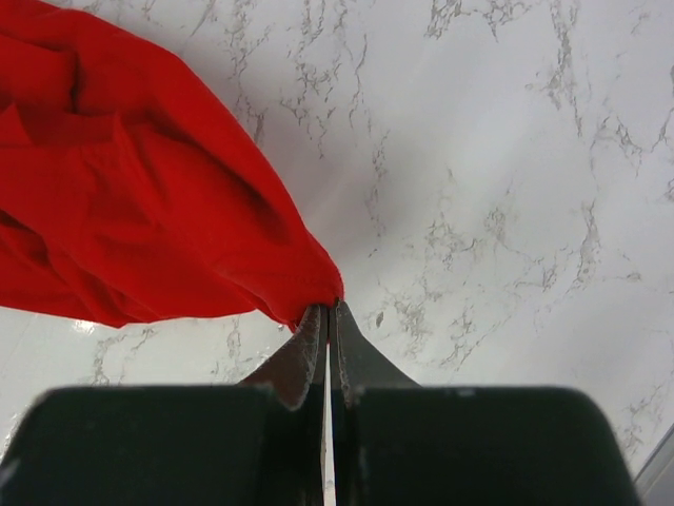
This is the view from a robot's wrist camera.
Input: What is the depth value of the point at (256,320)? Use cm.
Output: Roughly 33.4 cm.
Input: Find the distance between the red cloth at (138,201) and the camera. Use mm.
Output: 273 mm, roughly.
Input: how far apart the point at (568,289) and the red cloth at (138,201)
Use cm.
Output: approx 34.0 cm
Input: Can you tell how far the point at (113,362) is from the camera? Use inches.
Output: The camera is 13.1 in from the point at (113,362).
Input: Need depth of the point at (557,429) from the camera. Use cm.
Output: Somewhere near 3.2 cm.
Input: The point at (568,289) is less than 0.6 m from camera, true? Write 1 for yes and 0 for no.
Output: 1
